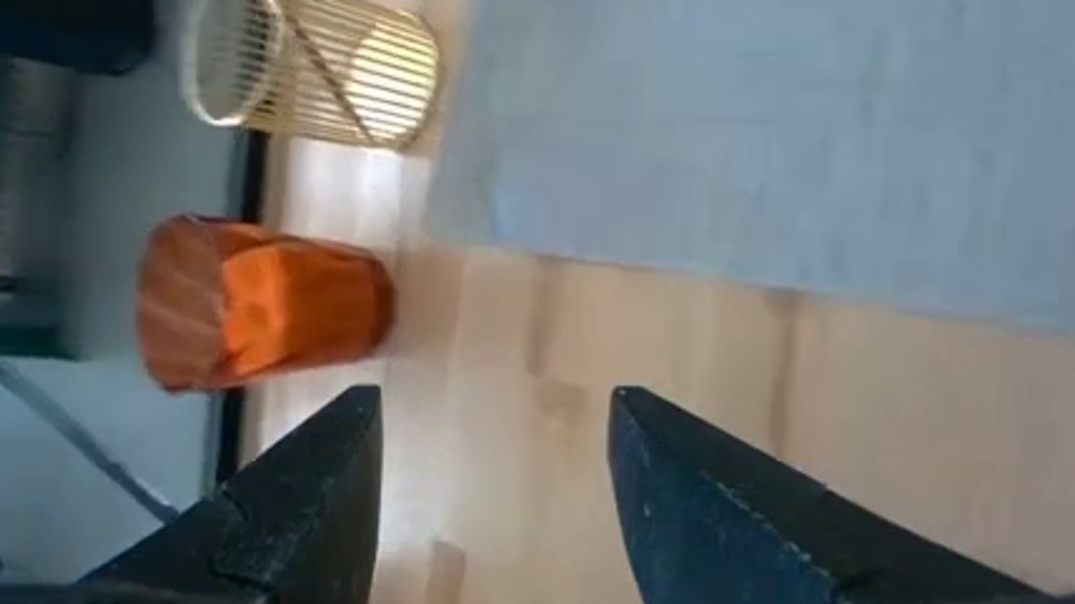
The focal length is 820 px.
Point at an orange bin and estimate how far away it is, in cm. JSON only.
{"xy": [261, 304], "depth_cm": 38.2}
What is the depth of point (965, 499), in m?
0.25
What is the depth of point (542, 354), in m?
0.37
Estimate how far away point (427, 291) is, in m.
0.42
